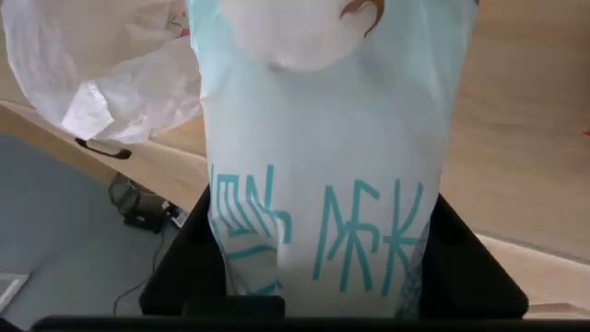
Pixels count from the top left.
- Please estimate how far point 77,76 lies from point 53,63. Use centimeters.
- 3 centimetres
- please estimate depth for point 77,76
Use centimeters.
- 42 centimetres
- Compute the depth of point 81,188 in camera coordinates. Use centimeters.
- 153 centimetres
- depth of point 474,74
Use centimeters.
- 32 centimetres
